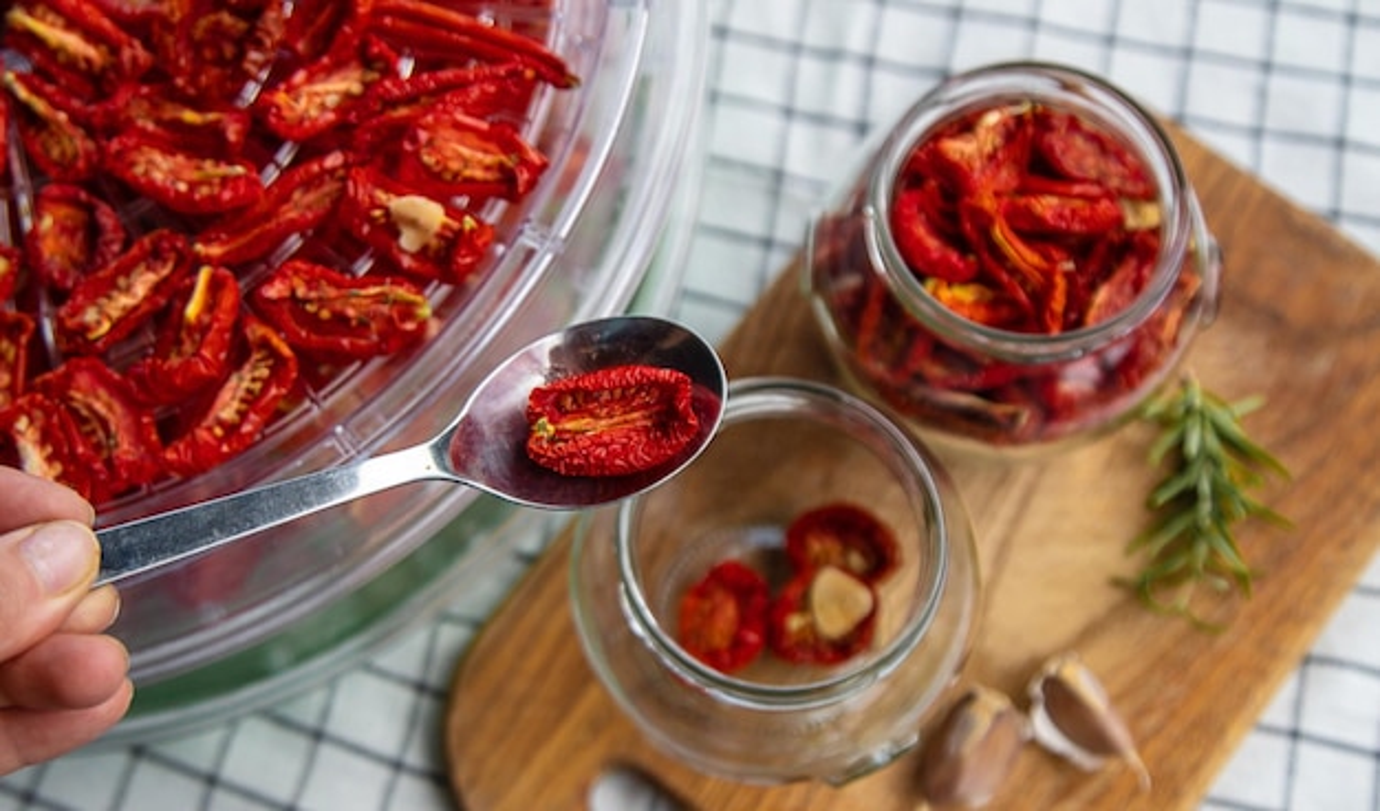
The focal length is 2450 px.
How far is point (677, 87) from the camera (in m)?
0.628
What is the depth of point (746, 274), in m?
0.707
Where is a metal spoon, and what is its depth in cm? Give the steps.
Location: (450, 452)
Edge pixels: (102, 563), (719, 364)
Size in the image = √((719 − 102)² + (563 − 364)²) = 648 px
Actual size ≈ 15.3 cm
Distance = focal length × actual size / size in the image = 2450 × 15.3 / 648 = 57.8 cm
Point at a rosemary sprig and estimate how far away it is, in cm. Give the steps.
Location: (1200, 499)
Edge pixels: (1184, 615), (1213, 395)
Size in the image = √((1213 − 1184)² + (615 − 395)²) = 222 px
Actual size ≈ 5.9 cm
Distance = focal length × actual size / size in the image = 2450 × 5.9 / 222 = 65.1 cm
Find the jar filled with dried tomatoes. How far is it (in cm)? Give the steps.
Location: (1015, 261)
Edge pixels: (834, 344), (1187, 181)
Size in the image = √((1187 − 834)² + (344 − 181)²) = 389 px
Actual size ≈ 9.7 cm
Distance = focal length × actual size / size in the image = 2450 × 9.7 / 389 = 61.1 cm
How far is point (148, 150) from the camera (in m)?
0.596
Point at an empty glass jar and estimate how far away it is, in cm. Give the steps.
Location: (748, 530)
Edge pixels: (647, 732), (915, 441)
Size in the image = √((915 − 647)² + (732 − 441)²) = 396 px
Actual size ≈ 10.1 cm
Distance = focal length × actual size / size in the image = 2450 × 10.1 / 396 = 62.5 cm
